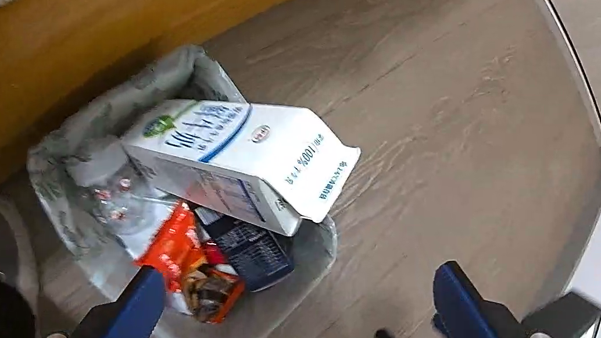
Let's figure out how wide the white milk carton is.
~9.8 cm

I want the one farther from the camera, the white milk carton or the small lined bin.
the small lined bin

